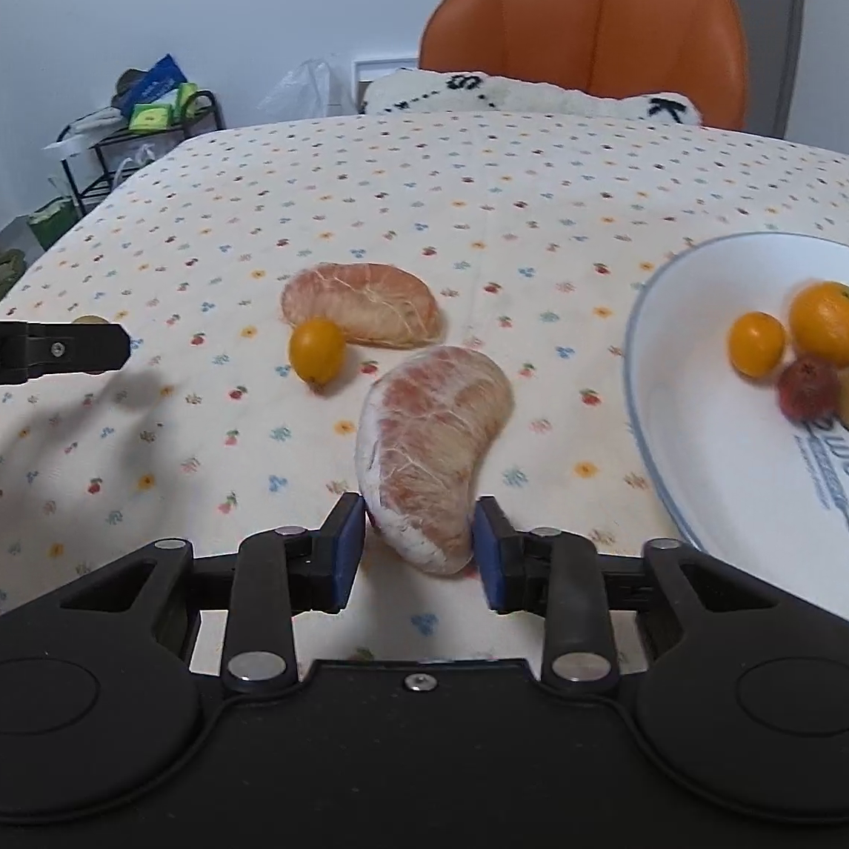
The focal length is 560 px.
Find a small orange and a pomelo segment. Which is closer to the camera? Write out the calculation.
Small orange: at (318, 348), depth ≈ 21.2 cm
Pomelo segment: at (430, 453), depth ≈ 15.6 cm
Comparison: 15.6 < 21.2
Closer to the camera: pomelo segment
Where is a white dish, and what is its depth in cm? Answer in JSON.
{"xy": [701, 478], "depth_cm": 16.2}
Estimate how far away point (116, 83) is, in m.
1.55
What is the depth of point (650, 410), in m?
0.15
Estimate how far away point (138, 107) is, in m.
1.51
